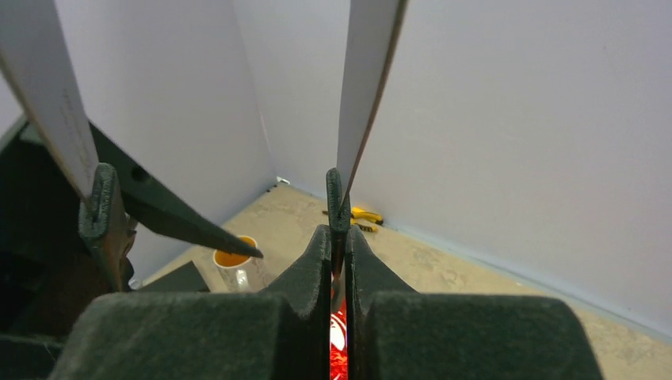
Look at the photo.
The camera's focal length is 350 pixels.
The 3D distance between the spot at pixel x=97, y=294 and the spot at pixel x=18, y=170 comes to 7.9cm.
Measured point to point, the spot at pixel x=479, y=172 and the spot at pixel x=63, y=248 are 63.5cm apart.
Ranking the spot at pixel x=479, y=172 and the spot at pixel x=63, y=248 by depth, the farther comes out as the spot at pixel x=479, y=172.
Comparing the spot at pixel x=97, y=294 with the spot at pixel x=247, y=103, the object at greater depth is the spot at pixel x=247, y=103.
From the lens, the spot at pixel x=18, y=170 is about 13.9cm away.
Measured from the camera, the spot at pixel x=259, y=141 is 99.3cm away.
